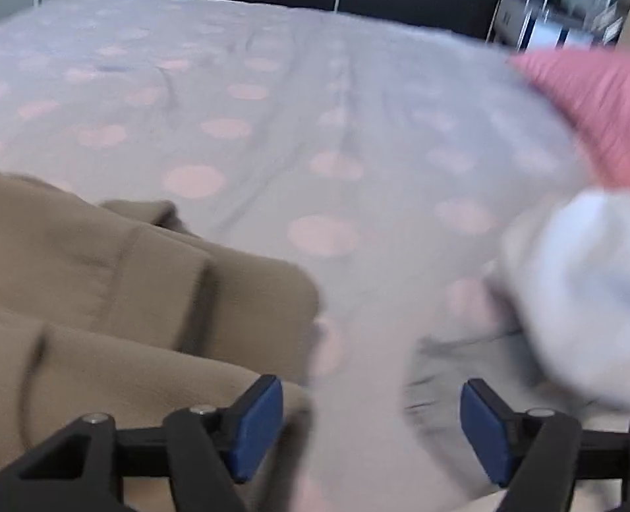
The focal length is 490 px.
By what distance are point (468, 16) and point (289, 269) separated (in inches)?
88.27

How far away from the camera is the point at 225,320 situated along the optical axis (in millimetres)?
335

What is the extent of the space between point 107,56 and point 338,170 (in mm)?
641

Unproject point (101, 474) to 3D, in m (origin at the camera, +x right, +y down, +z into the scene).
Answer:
(-0.036, 0.035, 0.071)

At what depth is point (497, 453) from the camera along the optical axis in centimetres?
8.9

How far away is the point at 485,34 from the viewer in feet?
7.023

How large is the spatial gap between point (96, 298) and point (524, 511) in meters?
0.302

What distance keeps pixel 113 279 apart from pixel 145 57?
2.442 feet

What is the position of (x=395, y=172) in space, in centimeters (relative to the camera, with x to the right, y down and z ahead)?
(10.1, -10.6, 61.9)

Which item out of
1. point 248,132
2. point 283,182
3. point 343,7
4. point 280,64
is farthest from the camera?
point 343,7

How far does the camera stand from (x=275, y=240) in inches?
19.28

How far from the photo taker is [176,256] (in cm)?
32.6

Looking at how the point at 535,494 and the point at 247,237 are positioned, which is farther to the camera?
the point at 247,237

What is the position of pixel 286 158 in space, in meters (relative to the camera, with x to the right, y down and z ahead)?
(-0.037, -0.123, 0.618)

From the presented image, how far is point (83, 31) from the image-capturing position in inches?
41.74

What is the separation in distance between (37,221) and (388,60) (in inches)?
33.02

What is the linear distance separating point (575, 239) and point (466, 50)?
3.099 ft

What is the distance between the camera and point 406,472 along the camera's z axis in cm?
30.6

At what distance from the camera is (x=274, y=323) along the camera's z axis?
13.33 inches

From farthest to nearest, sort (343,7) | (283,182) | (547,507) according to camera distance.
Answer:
1. (343,7)
2. (283,182)
3. (547,507)

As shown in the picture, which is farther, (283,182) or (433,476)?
(283,182)

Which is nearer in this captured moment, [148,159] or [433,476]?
[433,476]

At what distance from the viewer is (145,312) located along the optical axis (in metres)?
0.302
